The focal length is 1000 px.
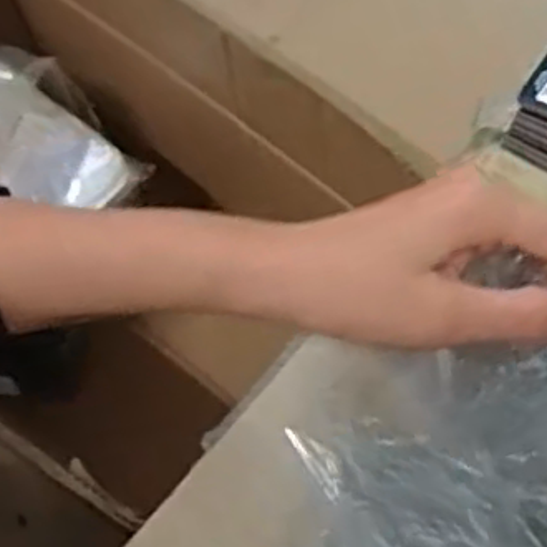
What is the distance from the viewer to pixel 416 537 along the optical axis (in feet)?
1.09

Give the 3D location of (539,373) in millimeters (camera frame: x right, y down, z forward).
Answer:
(95, 36, 348)

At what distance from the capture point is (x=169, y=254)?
35.8 centimetres

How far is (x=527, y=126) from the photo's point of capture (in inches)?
16.54

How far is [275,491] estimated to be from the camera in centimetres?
38.9

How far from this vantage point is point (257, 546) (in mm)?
381

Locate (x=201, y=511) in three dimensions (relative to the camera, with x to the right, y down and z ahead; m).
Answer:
(-0.027, 0.090, 0.385)

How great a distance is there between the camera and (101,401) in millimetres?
1106

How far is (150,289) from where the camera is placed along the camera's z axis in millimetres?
361

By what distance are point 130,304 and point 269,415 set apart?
0.07 meters

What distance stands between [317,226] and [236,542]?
0.12 m

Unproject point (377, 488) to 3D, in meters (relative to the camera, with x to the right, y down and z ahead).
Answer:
(0.037, 0.077, 0.357)

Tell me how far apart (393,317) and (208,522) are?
114mm

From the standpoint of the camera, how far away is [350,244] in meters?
0.34

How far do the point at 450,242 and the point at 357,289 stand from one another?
35 millimetres

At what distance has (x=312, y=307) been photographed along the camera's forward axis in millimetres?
342
